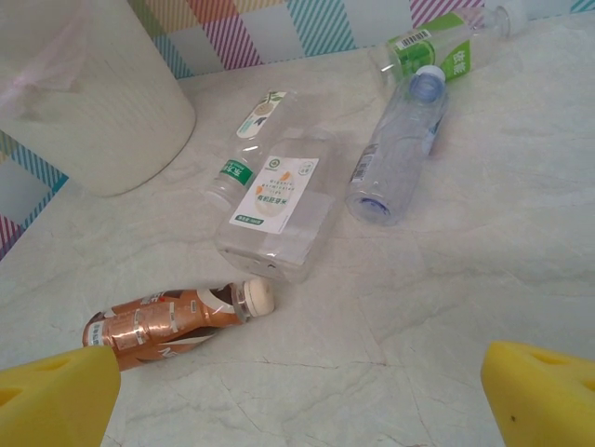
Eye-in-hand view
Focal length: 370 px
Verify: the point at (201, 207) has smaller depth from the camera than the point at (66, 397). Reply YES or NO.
NO

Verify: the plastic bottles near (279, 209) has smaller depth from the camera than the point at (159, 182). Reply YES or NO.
YES

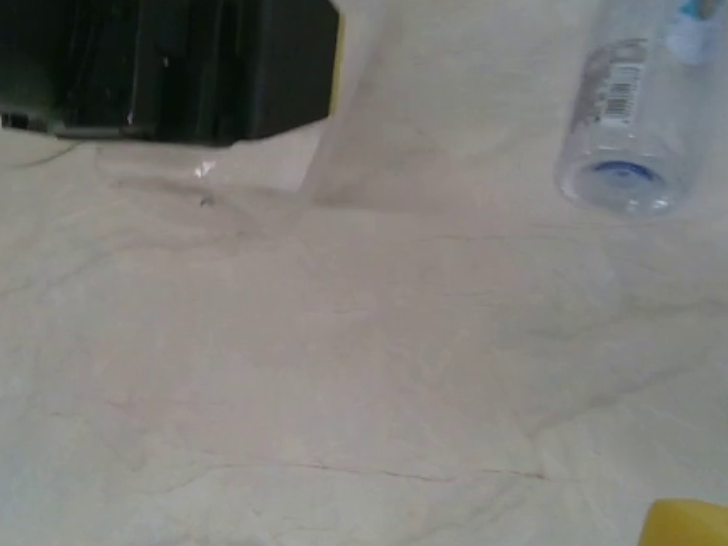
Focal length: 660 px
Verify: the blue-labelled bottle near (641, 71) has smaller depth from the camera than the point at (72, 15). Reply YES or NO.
NO

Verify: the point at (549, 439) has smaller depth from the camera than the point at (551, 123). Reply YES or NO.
YES

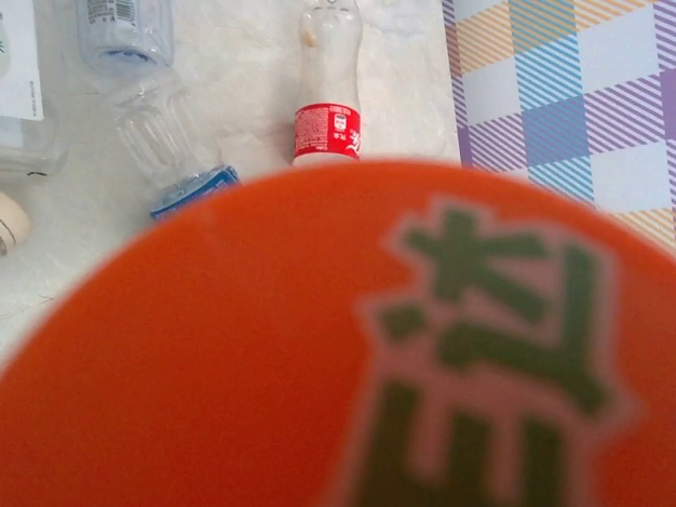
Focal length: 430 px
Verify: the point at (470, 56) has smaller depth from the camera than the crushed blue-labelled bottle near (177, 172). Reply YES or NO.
NO

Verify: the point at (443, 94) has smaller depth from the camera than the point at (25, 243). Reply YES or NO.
NO

